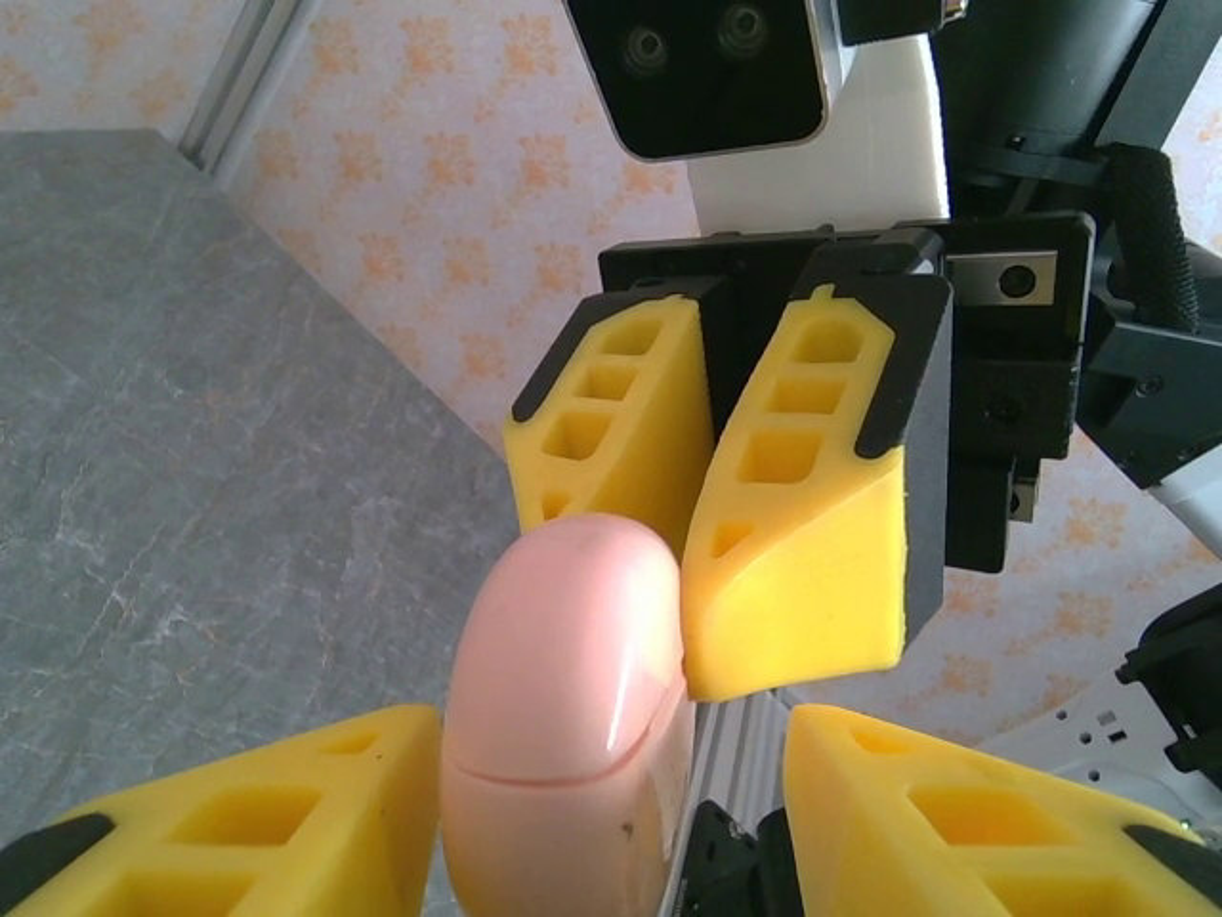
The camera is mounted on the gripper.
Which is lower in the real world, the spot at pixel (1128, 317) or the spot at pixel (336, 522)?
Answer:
the spot at pixel (336, 522)
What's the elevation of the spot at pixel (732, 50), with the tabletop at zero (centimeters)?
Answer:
40.7 centimeters
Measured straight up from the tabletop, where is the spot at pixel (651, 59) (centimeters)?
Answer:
39.6 centimeters
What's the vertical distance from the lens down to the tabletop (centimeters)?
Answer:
41.1 centimeters
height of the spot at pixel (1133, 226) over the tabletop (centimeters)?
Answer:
44.5 centimeters
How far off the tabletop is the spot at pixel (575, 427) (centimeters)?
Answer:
35.2 centimeters
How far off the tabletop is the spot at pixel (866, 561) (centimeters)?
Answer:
37.9 centimeters
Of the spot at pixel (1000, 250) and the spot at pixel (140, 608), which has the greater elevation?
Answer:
the spot at pixel (1000, 250)
